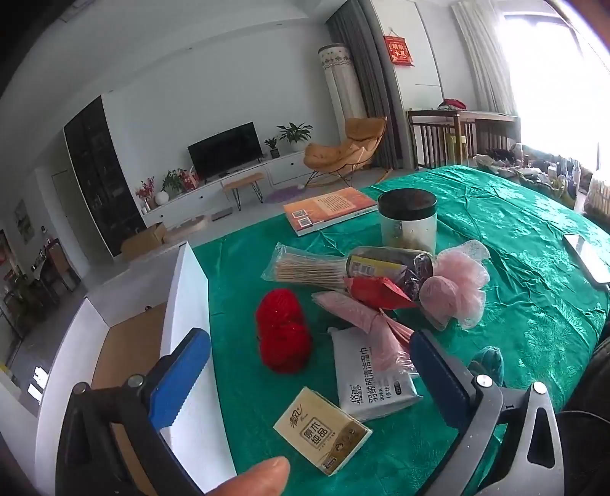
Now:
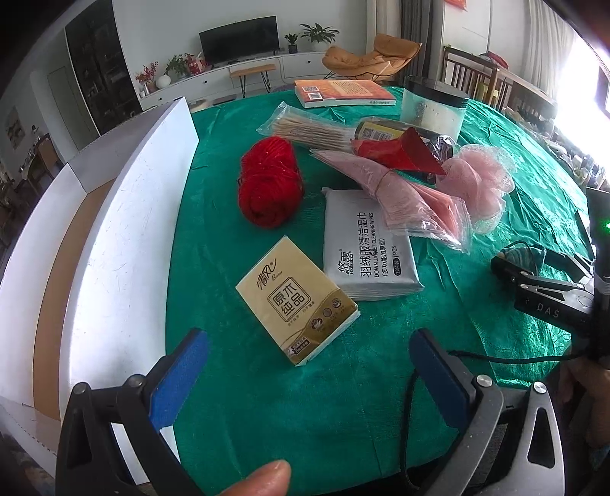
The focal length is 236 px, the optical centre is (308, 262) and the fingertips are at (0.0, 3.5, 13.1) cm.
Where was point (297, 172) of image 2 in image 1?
[303, 324]
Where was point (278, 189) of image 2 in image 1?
[291, 346]
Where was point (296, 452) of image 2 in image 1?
out of view
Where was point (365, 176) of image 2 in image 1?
[359, 322]
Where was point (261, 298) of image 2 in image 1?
[295, 434]
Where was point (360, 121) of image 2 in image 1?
[348, 252]
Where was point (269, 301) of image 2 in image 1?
[301, 435]
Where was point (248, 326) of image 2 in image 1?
[287, 452]
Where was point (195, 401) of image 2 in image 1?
out of view
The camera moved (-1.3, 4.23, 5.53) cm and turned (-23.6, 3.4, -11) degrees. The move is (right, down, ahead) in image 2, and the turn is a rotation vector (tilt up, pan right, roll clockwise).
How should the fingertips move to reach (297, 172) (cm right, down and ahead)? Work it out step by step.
Same point in image 1: (303, 324)
Lens distortion: too large to triangulate
Estimated depth ≈ 21.9 cm
Right of the camera ≈ -1.1 cm
Down from the camera ≈ -8.9 cm
From the fingertips = (right, down, depth) − fingertips = (-1.1, -8.9, 21.9) − (0.0, 3.5, 13.1) = (-1.1, -12.4, 8.8) cm
Would closing now pinch that exact spot? no
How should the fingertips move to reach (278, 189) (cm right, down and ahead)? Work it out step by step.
Same point in image 1: (291, 346)
Lens distortion: too large to triangulate
Estimated depth ≈ 19.2 cm
Right of the camera ≈ -2.6 cm
Down from the camera ≈ -6.2 cm
From the fingertips = (right, down, depth) − fingertips = (-2.6, -6.2, 19.2) − (0.0, 3.5, 13.1) = (-2.6, -9.7, 6.1) cm
Would closing now pinch that exact spot? no
